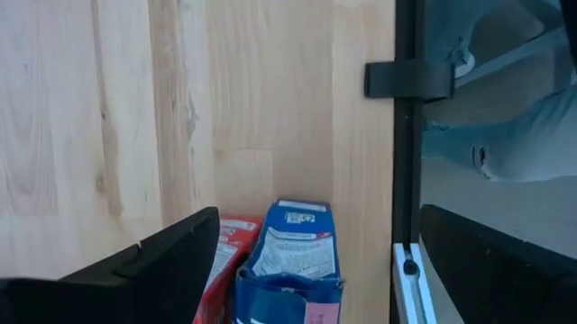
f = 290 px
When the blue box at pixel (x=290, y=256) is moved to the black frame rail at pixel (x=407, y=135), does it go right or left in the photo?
right
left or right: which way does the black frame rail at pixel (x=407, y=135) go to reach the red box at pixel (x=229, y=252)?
left
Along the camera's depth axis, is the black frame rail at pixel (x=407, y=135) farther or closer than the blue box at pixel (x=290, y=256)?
farther
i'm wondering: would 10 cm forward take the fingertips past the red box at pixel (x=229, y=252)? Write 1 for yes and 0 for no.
1
